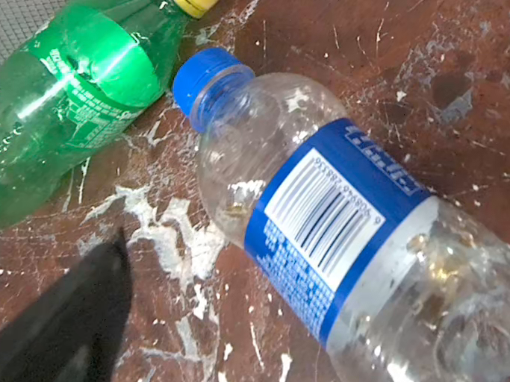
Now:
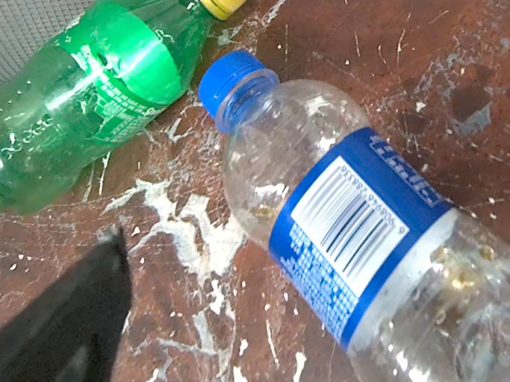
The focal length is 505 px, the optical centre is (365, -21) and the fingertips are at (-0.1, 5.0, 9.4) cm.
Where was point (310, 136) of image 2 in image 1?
[285, 130]
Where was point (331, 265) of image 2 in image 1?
[306, 260]
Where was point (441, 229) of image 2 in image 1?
[421, 218]
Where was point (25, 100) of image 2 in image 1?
out of view
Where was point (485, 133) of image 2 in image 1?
[467, 119]
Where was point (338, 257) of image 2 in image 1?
[313, 252]
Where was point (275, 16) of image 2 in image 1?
[253, 12]
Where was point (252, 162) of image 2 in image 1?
[225, 159]
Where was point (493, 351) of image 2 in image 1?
[479, 341]
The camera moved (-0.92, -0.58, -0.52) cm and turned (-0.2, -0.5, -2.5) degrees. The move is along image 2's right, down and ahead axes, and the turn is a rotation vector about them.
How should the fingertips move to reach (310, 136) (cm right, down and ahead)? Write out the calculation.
Same point in image 1: (285, 130)
Lens distortion: small
Without the rotation = (285, 130) rotated by (0.2, 0.5, 2.5) degrees = (283, 124)
Shift in x = 283 - 310 = -27 px
Pixels from centre = 283 - 365 = -82 px
Depth = (focal length * move right - pixels from centre * move ahead) / shift = (505 * (-0.92) - (-82) * (-0.52)) / (-27) = (-464.6 - 42.64) / (-27) = -507.24 / (-27) = 18.8 cm
Right of the camera ~ -2.0 cm
Down from the camera ~ 5.5 cm
Offset = (right, down, depth) - fingertips = (-2.0, 5.5, 18.8) - (-0.1, 5.0, 9.4) = (-1.9, 0.5, 9.4) cm
Between the fingers? no
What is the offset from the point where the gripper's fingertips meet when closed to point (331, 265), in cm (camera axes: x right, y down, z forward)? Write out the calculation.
Same point in image 1: (306, 260)
Lens distortion: small
Without the rotation = (306, 260) rotated by (0.2, 0.5, 2.5) degrees = (298, 255)
Shift in x = 298 - 331 = -33 px
Pixels from centre = 298 - 365 = -67 px
Depth = (focal length * move right - pixels from centre * move ahead) / shift = (505 * (-0.92) - (-67) * (-0.52)) / (-33) = (-464.6 - 34.84) / (-33) = -499.44 / (-33) = 15.1 cm
Right of the camera ~ -1.0 cm
Down from the camera ~ 7.9 cm
Offset = (right, down, depth) - fingertips = (-1.0, 7.9, 15.1) - (-0.1, 5.0, 9.4) = (-0.9, 2.9, 5.7) cm
Between the fingers? no
